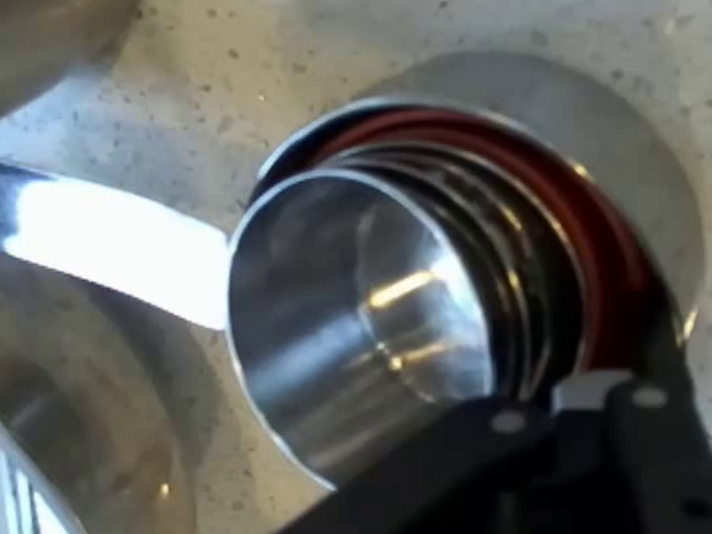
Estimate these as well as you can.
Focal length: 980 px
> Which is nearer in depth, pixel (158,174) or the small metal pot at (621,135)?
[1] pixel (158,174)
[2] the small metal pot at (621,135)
2
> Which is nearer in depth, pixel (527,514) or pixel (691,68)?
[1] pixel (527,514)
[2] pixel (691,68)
1
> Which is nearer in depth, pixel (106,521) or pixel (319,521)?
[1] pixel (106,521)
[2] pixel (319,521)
2
